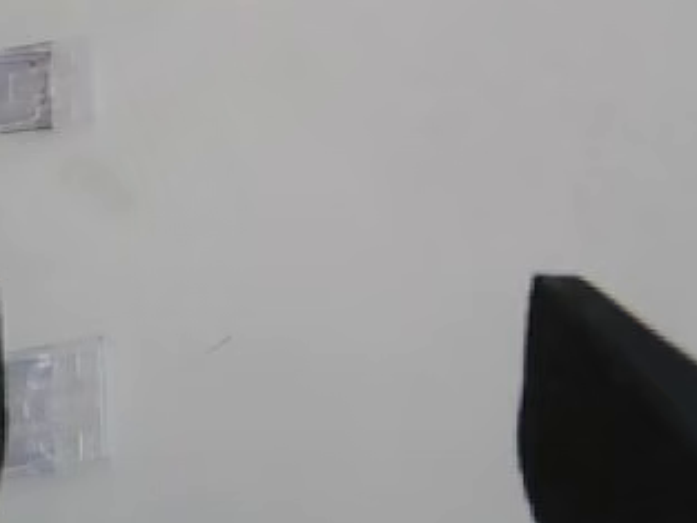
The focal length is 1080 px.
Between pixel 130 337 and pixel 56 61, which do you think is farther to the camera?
pixel 56 61

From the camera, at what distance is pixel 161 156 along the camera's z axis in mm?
380

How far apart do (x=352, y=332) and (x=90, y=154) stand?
0.114 m

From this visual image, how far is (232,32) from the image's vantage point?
1.352 ft

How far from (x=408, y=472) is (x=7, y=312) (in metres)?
0.135

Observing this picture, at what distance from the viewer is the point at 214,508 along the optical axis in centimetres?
32.2

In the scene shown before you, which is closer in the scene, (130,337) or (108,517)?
(108,517)

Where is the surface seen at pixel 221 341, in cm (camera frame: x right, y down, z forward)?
(-4.0, 2.5, 34.8)

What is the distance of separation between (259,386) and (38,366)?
6.9 centimetres

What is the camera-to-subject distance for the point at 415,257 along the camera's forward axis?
367 millimetres

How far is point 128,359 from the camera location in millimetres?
342

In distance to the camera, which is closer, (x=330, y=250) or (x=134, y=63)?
(x=330, y=250)

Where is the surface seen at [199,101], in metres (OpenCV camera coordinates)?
(-0.055, -0.059, 0.394)

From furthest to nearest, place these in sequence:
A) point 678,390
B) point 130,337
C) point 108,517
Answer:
point 130,337
point 108,517
point 678,390

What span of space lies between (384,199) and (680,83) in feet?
0.408

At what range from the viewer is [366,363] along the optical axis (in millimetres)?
347

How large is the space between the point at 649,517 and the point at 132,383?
0.261m

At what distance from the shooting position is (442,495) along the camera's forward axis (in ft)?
1.078

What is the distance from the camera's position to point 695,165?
0.393 metres

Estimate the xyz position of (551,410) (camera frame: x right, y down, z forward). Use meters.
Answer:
(0.020, 0.015, 0.115)

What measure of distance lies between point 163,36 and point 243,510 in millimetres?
184

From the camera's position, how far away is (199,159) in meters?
0.381

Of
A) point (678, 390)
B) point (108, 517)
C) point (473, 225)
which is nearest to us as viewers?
point (678, 390)
